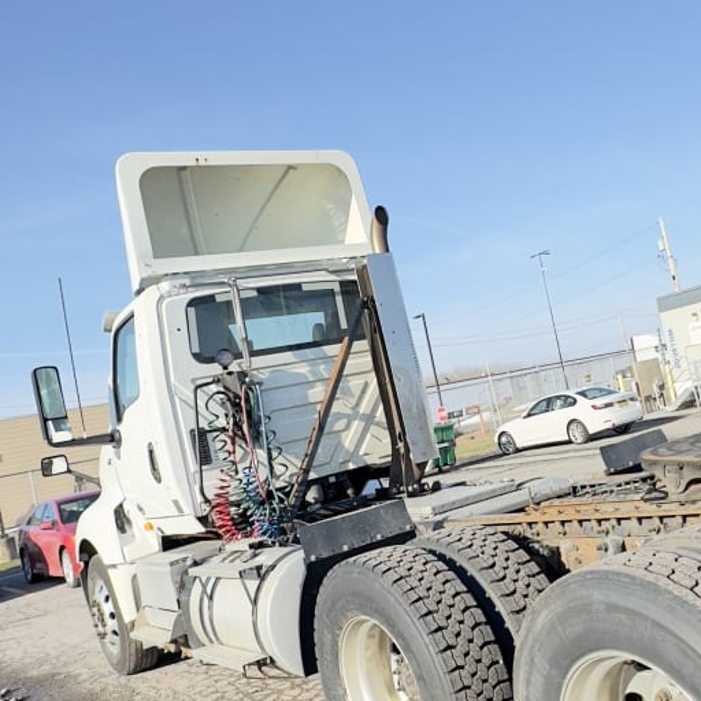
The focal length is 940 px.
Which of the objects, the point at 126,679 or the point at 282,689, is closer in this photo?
the point at 282,689

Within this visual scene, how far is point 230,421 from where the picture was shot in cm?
591

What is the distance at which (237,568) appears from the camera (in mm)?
5339

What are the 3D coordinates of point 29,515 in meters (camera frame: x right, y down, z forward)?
(-6.04, 3.17, 18.17)

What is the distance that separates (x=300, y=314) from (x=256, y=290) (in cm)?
35

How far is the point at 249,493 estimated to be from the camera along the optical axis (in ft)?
18.9

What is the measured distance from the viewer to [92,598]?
7880 mm

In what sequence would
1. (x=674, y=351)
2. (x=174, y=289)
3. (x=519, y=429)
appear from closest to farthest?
(x=174, y=289) < (x=519, y=429) < (x=674, y=351)

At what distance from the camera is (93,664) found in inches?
323

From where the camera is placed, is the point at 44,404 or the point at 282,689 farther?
the point at 44,404

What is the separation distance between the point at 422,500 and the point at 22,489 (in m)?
46.0

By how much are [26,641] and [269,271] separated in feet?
19.7

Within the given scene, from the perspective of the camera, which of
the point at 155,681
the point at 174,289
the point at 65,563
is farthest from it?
the point at 65,563

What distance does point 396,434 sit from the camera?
6330mm

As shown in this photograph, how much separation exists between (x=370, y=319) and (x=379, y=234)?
0.63m

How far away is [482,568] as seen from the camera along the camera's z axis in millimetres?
3550

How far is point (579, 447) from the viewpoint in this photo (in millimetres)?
23106

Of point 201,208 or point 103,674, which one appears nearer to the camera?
point 201,208

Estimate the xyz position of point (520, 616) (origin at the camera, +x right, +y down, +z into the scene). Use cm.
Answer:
(64, 100, 340)

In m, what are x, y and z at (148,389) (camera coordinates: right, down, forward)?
(-1.27, 0.26, 6.08)

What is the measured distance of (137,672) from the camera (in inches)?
290

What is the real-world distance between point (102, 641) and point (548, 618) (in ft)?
19.2

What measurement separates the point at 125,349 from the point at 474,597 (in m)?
3.93
